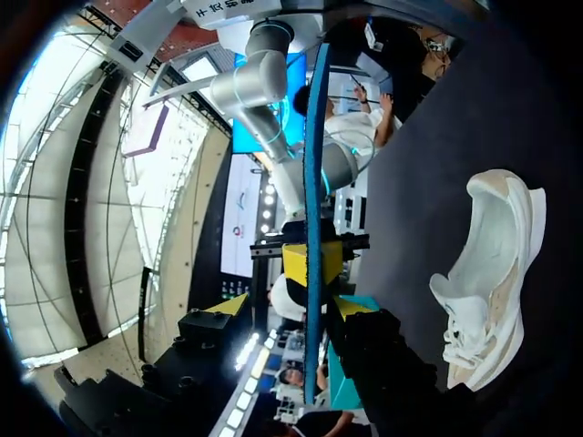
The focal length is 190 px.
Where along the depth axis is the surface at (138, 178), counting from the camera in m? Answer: 3.47 meters
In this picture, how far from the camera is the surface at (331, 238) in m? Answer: 0.21 meters
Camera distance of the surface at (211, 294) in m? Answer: 5.64 meters
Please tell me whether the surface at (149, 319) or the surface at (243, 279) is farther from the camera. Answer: the surface at (243, 279)
